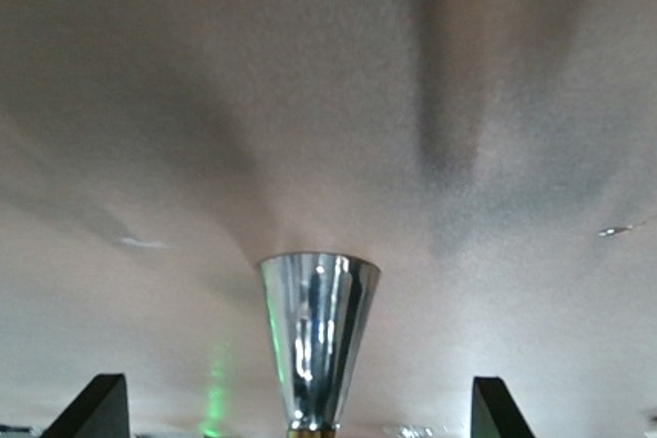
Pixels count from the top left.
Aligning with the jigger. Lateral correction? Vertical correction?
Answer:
0.5 centimeters right and 3.0 centimeters up to line up with the jigger.
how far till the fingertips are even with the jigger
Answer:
Roughly 1.3 centimeters.
